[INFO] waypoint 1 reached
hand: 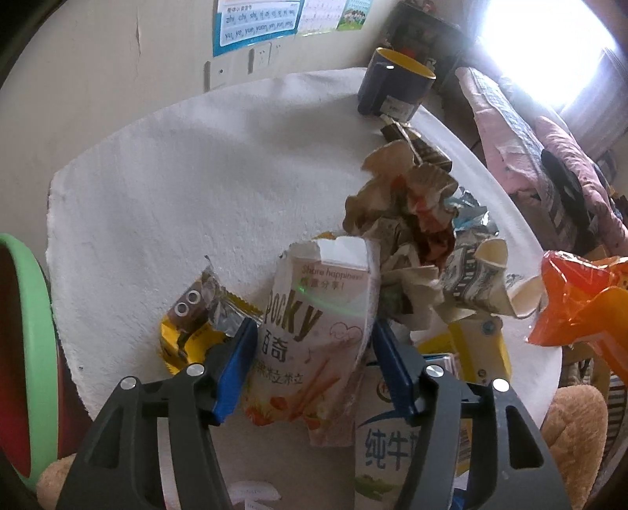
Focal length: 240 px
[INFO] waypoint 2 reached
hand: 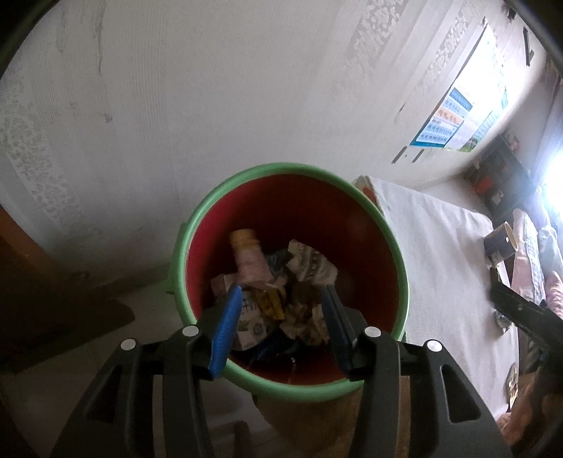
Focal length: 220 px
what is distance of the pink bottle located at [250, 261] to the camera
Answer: 27.4 cm
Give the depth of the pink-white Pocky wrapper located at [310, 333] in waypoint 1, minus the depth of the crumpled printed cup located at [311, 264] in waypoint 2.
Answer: -21.3 cm
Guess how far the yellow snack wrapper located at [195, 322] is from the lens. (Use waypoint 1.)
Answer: 10.2 cm
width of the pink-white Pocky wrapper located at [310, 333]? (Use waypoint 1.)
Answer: 4.7 cm
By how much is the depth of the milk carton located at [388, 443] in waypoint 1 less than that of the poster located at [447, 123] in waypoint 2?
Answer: 47.7 cm
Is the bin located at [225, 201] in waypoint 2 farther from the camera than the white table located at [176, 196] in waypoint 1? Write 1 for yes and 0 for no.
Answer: 1
